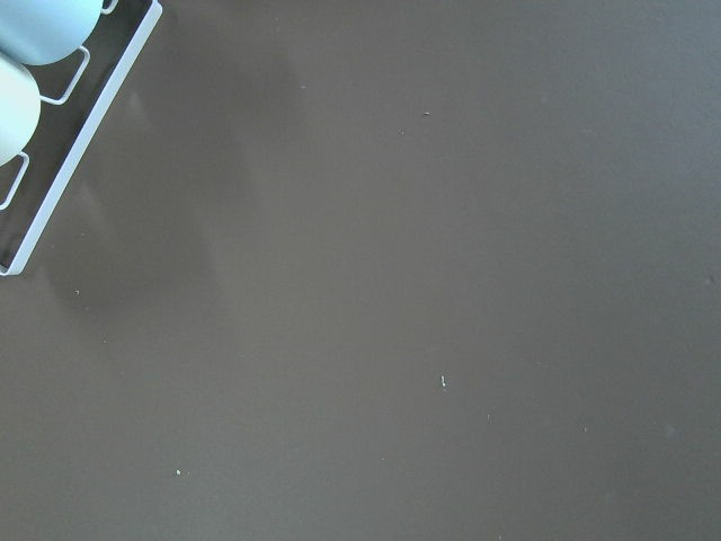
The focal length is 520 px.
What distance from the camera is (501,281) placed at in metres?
0.371

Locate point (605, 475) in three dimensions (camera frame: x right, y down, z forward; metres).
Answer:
(0.176, 0.145, 0.376)

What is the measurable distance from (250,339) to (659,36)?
0.357 m

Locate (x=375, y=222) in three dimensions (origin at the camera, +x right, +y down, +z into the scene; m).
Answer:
(0.010, -0.036, 0.372)

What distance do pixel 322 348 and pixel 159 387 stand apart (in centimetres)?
12.3

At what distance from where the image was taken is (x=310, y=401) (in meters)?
0.380

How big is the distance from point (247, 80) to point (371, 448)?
10.92 inches

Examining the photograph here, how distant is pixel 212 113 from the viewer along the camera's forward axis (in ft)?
1.221

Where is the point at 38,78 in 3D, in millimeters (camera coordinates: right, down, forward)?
(-229, -139, 370)

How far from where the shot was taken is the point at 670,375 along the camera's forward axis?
37.1 cm

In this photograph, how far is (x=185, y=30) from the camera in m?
0.370

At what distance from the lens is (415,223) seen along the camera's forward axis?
37.2 cm

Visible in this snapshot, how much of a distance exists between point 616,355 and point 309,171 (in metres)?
0.254

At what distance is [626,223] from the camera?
0.367 metres

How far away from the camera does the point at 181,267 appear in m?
0.378

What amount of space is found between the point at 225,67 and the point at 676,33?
314mm

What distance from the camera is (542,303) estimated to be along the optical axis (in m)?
0.371

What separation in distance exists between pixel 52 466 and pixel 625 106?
48.9cm
